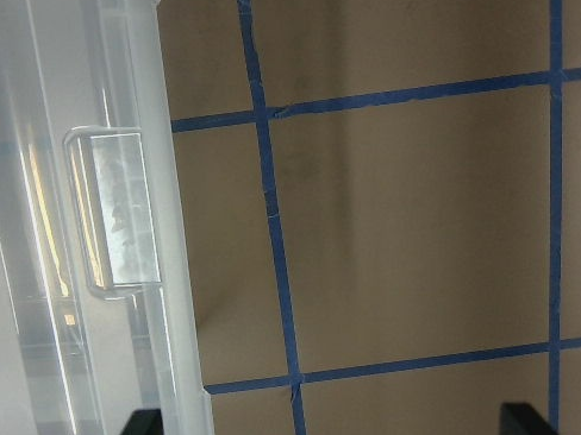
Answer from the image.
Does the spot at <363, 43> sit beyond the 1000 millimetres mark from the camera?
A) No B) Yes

A)

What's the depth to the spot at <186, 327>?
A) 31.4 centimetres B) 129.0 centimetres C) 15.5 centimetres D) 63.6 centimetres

A)

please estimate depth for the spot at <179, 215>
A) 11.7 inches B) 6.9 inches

A)

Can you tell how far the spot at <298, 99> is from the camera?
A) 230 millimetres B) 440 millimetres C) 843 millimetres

B)

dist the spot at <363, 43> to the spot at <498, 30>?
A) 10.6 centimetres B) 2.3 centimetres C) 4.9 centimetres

A)

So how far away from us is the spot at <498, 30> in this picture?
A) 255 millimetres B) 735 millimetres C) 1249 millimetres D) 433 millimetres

D)

